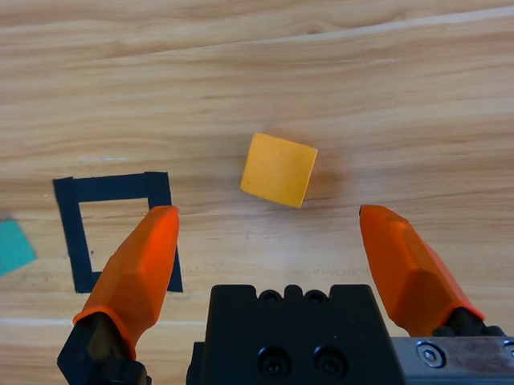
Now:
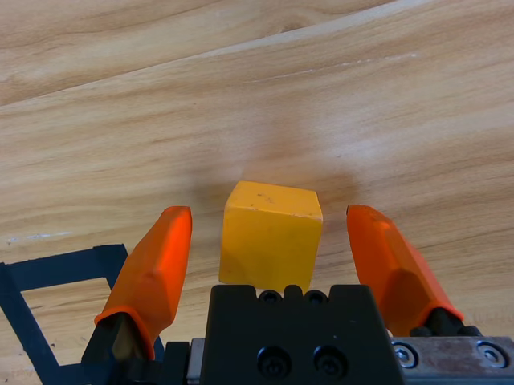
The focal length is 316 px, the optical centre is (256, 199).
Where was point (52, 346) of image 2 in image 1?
[91, 253]
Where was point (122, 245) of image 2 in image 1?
[166, 173]
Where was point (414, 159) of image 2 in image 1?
[387, 133]
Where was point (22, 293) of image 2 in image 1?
[79, 204]
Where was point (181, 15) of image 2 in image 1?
[241, 15]
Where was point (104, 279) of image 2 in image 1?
[146, 199]
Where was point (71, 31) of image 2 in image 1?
[166, 15]
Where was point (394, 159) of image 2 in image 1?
[373, 131]
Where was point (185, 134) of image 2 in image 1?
[230, 94]
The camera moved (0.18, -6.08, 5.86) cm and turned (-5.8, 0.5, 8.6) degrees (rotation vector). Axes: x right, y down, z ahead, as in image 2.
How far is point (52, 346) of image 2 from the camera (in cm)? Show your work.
Same point in image 1: (91, 253)
Lens distortion: small
Corrected for the turn = (91, 253) rotated by (5.8, -0.5, -8.6) degrees = (98, 245)
Parallax in y = 245 − 346 = -101 px
Pixels from centre = 245 − 199 = 46 px
Depth = (focal length × move down − pixels from centre × move ahead) ÷ parallax = (316 × (-6.08) − 46 × 5.86) ÷ (-101) = (-1921.28 − 269.56) ÷ (-101) = -2190.84 ÷ (-101) = 21.7 cm
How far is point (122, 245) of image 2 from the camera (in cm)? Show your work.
Same point in image 1: (166, 173)
Lens distortion: small
Corrected for the turn = (166, 173) rotated by (5.8, -0.5, -8.6) degrees = (157, 155)
Parallax in y = 155 − 245 = -90 px
Pixels from centre = 155 − 199 = -44 px
Depth = (focal length × move down − pixels from centre × move ahead) ÷ parallax = (316 × (-6.08) − (-44) × 5.86) ÷ (-90) = (-1921.28 − (-257.84)) ÷ (-90) = -1663.44 ÷ (-90) = 18.5 cm
